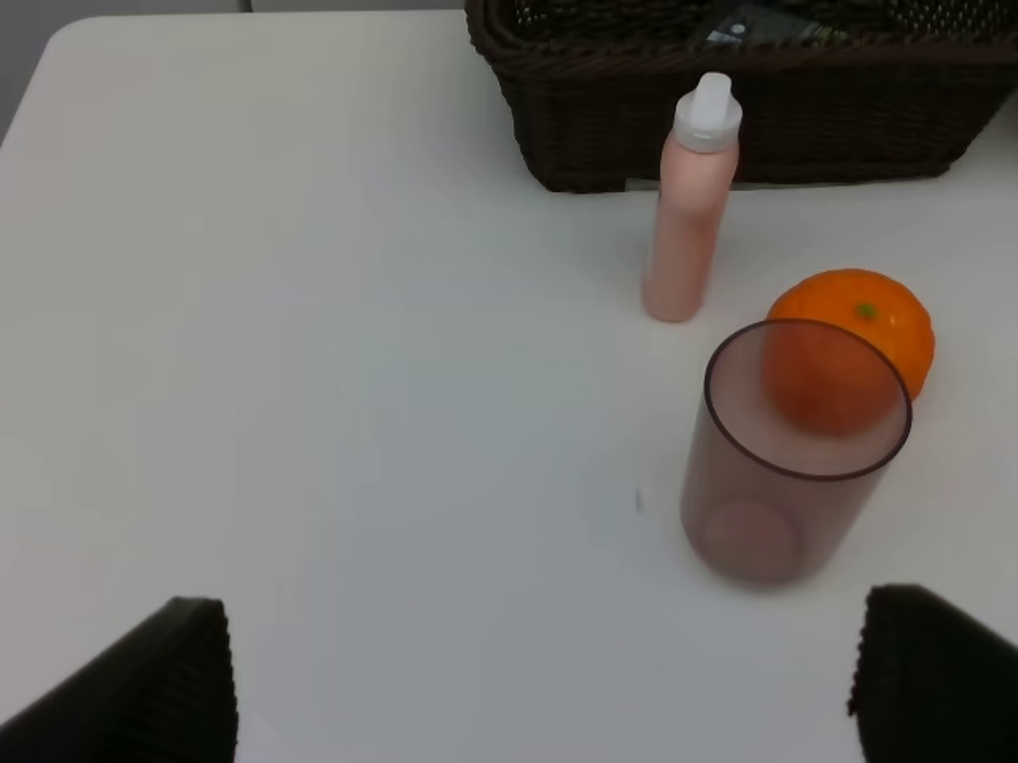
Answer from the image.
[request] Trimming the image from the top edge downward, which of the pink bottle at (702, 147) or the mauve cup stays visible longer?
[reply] The mauve cup
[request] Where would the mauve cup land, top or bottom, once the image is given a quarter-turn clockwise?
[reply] Bottom
